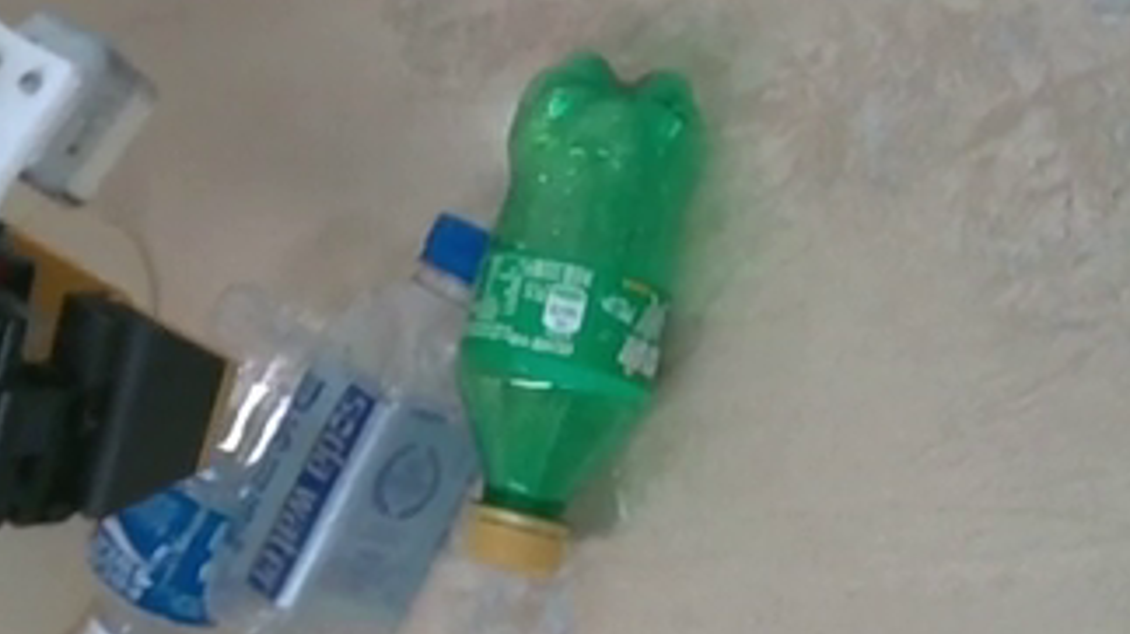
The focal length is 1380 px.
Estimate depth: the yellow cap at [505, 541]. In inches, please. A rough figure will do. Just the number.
16
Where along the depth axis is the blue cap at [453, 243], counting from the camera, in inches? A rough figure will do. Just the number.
18
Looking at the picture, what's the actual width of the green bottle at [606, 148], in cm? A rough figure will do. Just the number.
6
